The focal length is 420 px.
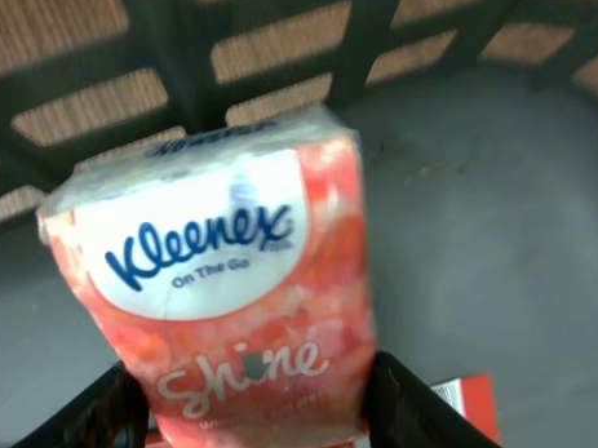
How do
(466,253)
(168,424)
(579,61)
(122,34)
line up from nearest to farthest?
(122,34) < (168,424) < (579,61) < (466,253)

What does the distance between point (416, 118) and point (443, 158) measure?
0.014 metres

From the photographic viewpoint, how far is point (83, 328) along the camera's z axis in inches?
4.42

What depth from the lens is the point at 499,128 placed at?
12.5 cm

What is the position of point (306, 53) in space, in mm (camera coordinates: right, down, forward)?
(1, -33, 81)

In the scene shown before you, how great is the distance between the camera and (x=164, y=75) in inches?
2.78

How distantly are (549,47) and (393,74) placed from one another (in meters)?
0.035

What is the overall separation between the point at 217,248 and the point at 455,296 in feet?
0.266

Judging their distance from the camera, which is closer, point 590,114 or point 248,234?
point 248,234

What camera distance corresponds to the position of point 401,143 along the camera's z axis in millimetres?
124

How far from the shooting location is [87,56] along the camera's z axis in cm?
5.9

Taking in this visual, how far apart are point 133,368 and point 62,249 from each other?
0.087 ft

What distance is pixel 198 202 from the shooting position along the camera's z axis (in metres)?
0.065

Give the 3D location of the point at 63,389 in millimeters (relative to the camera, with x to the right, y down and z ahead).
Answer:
(-66, 46, 111)

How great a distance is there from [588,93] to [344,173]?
0.263 ft

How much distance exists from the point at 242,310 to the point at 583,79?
99 mm

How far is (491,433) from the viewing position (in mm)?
120

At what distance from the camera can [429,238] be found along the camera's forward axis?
12.4 cm

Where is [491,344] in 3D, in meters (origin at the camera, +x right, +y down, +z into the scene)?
(0.054, 0.034, 0.122)

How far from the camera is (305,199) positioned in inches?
2.66

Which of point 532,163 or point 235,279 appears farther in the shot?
point 532,163

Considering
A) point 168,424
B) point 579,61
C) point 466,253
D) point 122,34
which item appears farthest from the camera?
point 466,253

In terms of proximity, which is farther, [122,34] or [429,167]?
[429,167]
